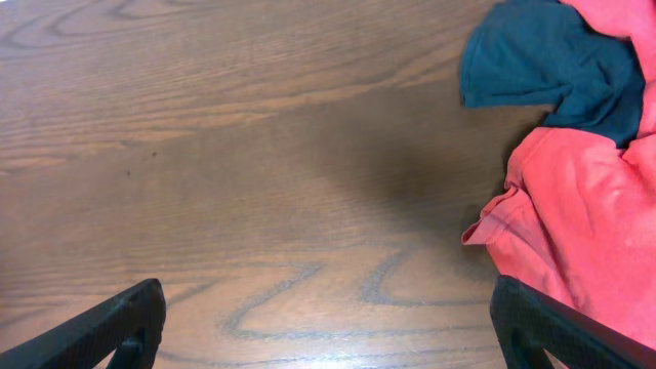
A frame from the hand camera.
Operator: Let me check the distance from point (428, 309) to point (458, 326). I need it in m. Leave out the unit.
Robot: 0.028
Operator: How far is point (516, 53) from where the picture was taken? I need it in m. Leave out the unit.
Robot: 0.336
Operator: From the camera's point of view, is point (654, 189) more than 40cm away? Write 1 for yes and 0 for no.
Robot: 0
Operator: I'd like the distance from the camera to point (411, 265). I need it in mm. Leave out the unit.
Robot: 310
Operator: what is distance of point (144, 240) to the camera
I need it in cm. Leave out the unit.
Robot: 36.8
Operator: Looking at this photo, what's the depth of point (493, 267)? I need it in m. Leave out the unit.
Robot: 0.297
